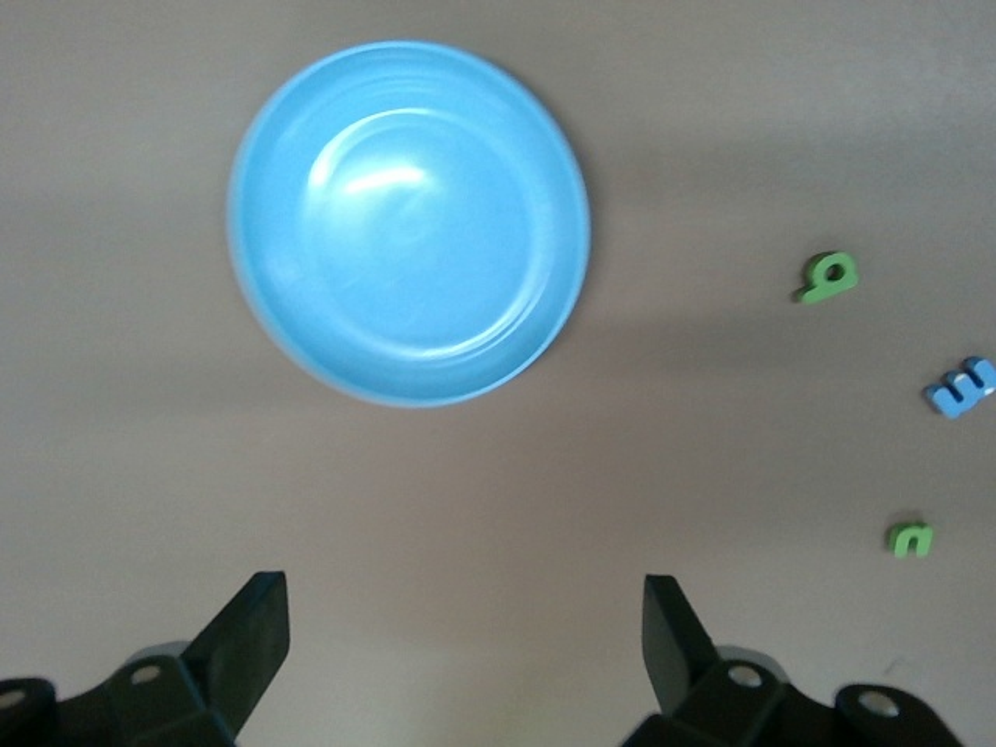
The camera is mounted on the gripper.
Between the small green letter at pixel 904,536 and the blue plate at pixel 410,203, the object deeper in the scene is the small green letter.
